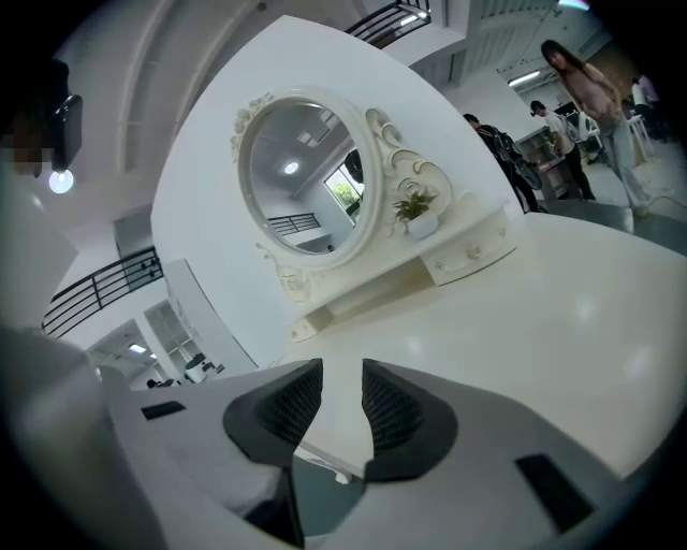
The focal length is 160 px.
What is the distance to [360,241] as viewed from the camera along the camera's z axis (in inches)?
17.02

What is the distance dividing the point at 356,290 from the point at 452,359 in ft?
1.231

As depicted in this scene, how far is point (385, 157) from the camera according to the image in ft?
1.069

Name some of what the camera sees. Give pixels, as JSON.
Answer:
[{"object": "oval white-framed mirror", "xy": [306, 176]}]

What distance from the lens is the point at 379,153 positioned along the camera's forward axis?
1.071ft

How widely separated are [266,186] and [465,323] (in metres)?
0.712

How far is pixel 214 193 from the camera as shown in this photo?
2.157 ft

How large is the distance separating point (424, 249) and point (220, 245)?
1013 millimetres

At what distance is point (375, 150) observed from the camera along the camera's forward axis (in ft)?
1.068

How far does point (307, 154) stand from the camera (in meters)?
0.448

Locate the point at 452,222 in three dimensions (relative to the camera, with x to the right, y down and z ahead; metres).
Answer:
(0.209, -0.105, 0.269)

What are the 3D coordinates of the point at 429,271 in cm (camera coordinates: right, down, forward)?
(16.5, -1.2, 28.8)

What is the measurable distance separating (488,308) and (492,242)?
0.123 metres

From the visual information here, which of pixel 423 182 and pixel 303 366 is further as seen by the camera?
pixel 423 182

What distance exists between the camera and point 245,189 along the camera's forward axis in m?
0.551

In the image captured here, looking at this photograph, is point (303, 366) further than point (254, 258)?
No

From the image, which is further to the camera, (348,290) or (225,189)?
(225,189)

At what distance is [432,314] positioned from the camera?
240mm
